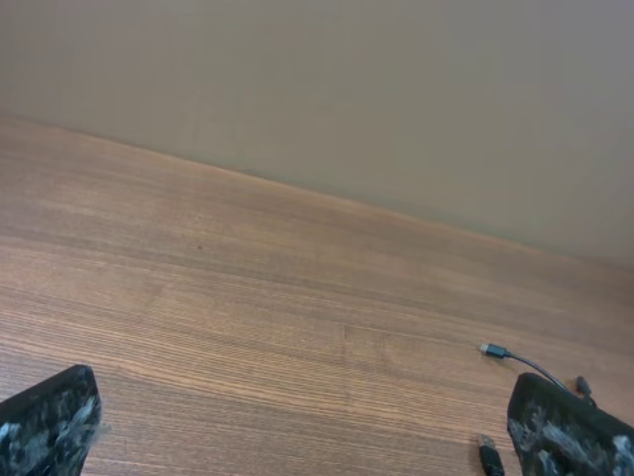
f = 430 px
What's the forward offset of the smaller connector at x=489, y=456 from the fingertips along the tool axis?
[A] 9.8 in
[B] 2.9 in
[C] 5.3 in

C

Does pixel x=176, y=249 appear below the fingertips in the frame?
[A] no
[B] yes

A

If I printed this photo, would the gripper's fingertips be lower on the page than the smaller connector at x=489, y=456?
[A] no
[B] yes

A

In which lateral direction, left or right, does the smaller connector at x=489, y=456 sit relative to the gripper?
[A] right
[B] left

A

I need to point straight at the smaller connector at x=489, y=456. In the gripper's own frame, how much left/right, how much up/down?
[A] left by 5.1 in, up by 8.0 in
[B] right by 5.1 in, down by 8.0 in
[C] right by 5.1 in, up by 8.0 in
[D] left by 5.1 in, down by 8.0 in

B

